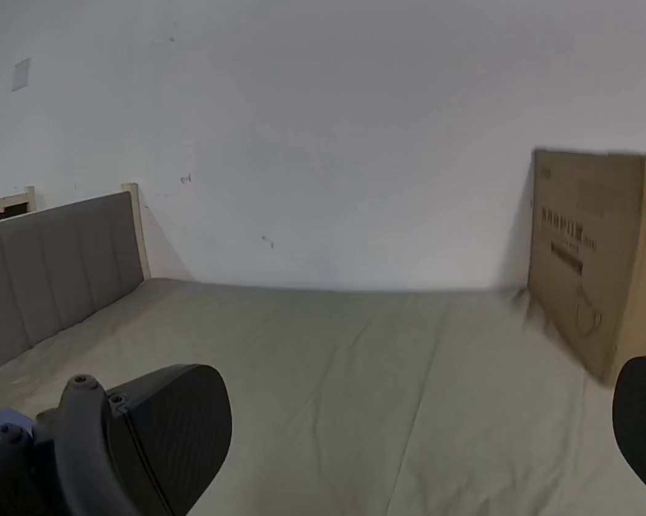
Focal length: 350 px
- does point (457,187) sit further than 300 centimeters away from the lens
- no
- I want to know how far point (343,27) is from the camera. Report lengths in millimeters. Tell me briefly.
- The camera is separated from point (343,27) by 978 millimeters.
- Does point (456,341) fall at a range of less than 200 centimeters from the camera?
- yes
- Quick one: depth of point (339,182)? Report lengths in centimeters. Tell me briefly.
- From the viewpoint of this photo, point (339,182) is 114.1 centimeters away.
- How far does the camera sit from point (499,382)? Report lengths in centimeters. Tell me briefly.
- The distance between the lens and point (499,382) is 65.3 centimeters.
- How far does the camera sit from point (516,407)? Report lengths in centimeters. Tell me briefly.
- From the viewpoint of this photo, point (516,407) is 57.0 centimeters away.
